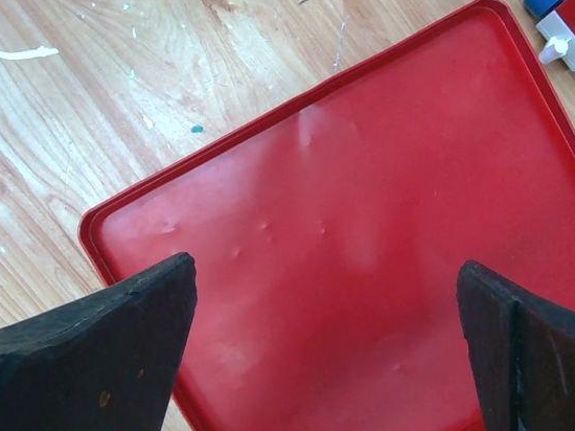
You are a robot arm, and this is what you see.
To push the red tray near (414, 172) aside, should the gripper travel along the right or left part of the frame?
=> right
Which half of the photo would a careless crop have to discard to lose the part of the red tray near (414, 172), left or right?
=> right
